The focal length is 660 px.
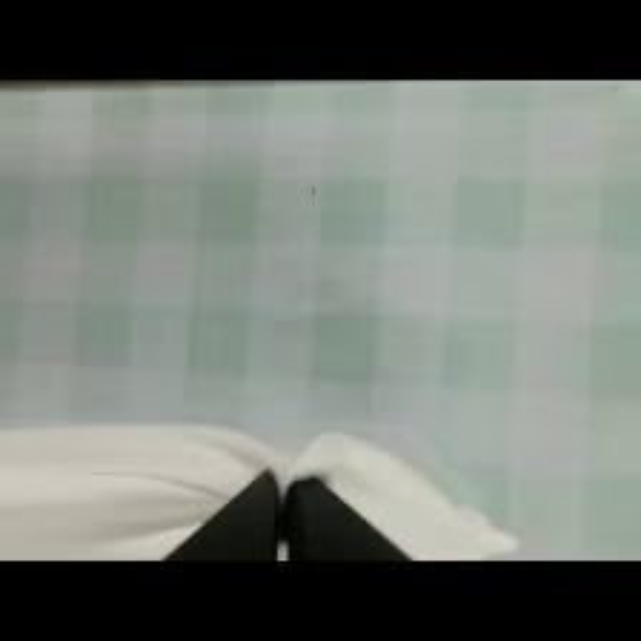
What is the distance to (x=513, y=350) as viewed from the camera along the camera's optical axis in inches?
15.02

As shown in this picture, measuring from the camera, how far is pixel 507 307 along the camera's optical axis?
15.11 inches

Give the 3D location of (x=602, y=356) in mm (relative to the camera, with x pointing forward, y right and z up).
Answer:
(372, 183, 0)

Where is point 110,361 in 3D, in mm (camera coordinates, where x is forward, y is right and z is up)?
(433, -111, -3)

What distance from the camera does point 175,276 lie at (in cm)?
42.8

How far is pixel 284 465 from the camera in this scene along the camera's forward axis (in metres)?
0.40

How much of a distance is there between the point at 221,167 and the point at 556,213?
20.7 cm

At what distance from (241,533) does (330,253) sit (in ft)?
0.95

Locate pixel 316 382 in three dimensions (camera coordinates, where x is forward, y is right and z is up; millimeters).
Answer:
(404, 23, -16)

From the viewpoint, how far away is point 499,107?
39.7cm

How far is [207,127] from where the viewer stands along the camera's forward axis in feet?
1.41

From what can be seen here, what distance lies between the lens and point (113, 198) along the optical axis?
17.32 inches

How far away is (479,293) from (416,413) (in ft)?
0.26

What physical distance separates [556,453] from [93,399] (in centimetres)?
28.8

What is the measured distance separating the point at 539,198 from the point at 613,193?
4.0 centimetres

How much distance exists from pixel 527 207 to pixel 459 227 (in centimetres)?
4.0

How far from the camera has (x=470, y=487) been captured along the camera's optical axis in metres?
0.38

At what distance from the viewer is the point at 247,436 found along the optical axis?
0.41 m
